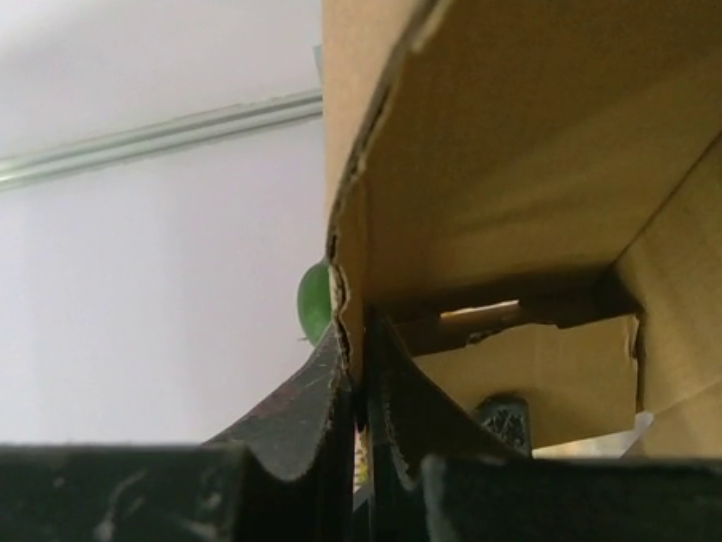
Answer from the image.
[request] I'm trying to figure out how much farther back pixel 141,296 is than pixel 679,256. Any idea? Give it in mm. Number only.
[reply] 627
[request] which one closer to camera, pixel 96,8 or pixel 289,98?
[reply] pixel 96,8
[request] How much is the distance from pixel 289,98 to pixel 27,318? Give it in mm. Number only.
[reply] 438
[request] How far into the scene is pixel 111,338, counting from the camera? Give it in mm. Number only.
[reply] 783
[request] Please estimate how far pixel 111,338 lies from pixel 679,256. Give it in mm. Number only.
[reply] 734
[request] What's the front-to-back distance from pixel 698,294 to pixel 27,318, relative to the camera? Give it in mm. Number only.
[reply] 624
